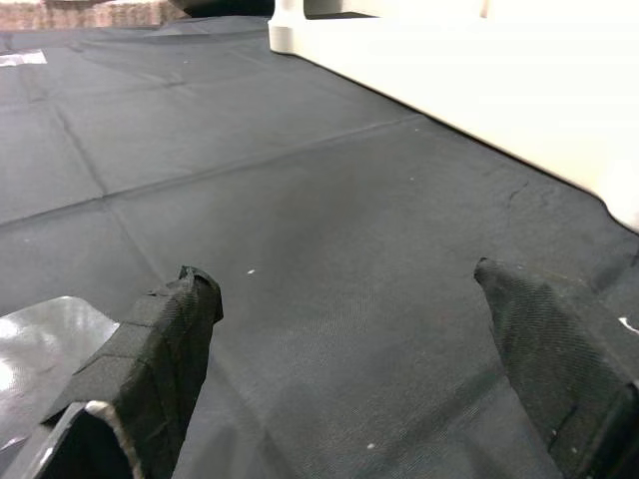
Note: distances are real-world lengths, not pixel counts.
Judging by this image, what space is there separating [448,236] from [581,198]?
0.11 m

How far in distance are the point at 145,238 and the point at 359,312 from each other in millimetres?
122

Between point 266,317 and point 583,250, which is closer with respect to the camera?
point 266,317

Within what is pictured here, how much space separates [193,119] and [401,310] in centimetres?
26.4

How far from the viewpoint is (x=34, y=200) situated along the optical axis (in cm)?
24.4

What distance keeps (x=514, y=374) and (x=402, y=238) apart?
0.14m

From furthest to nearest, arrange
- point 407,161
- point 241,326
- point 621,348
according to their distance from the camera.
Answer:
point 407,161
point 241,326
point 621,348

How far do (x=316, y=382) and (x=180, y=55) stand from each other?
50.2 cm

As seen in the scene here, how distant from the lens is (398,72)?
38.3 cm

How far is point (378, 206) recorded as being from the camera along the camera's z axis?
0.820 feet

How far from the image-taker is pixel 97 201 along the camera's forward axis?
246mm

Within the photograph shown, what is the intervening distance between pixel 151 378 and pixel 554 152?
0.30 meters

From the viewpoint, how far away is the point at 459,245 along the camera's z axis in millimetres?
221

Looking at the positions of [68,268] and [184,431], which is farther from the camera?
[68,268]

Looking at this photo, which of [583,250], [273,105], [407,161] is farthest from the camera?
[273,105]

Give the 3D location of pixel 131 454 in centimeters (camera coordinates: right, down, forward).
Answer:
(-3.0, 3.4, 6.4)

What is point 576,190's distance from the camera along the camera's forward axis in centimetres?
27.1

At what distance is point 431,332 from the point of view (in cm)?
17.3

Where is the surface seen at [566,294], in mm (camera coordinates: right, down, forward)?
(46, 10, 77)

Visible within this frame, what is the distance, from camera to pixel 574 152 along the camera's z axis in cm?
26.9

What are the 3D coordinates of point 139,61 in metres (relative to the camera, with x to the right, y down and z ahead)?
(-0.221, -0.216, 0.493)

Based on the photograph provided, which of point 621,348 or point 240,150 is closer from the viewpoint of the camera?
point 621,348

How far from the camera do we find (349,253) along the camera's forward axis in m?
0.21
